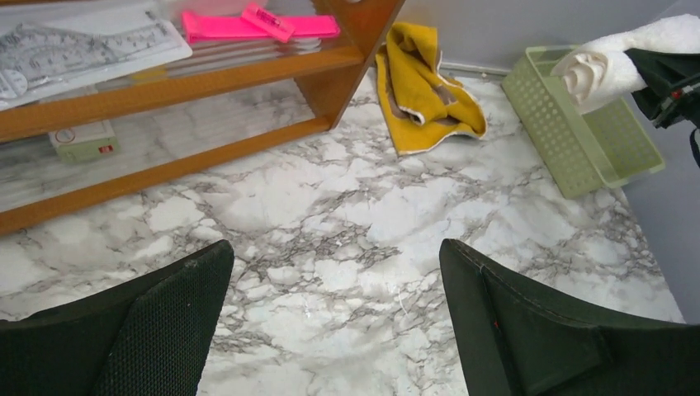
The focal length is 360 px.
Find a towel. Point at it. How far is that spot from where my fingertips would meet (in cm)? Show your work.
Where the fingertips would meet: at (335, 247), depth ≈ 14.9 cm
Towel: at (431, 109), depth ≈ 57.2 cm
Forward = object depth − fingertip depth = 57.2 − 14.9 = 42.3 cm
Right of the fingertips ≈ 13.2 cm
Down from the fingertips ≈ -16.8 cm
Distance = √(forward² + right² + down²) = √(42.3² + 13.2² + (-16.8)²) = 47.4 cm
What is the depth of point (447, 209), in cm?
55.8
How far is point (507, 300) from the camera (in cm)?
8.8
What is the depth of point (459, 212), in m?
0.564
